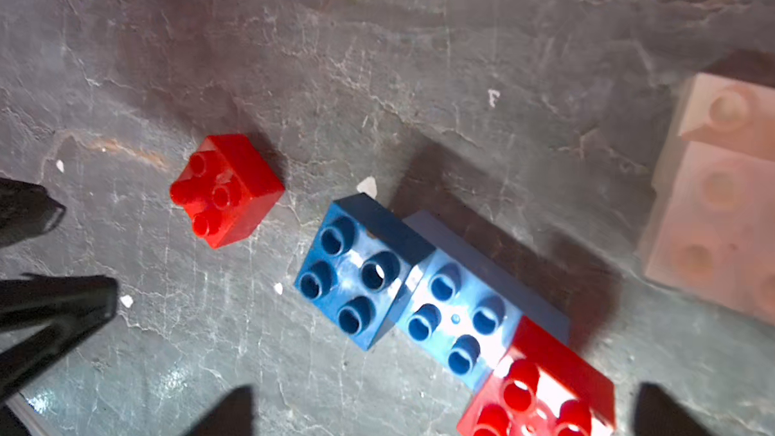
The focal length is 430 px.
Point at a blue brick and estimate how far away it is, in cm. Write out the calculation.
Pixel: (464, 312)
Edges: (431, 356), (498, 267)
Size in pixels = √((498 - 431)² + (356 - 267)²) = 111 px
True size ≈ 3.5 cm
Depth = focal length · true size / size in pixels = 430 · 3.5 / 111 = 13.6 cm
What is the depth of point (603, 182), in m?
0.14
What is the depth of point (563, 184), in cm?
14.4
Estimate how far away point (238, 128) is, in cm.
19.1
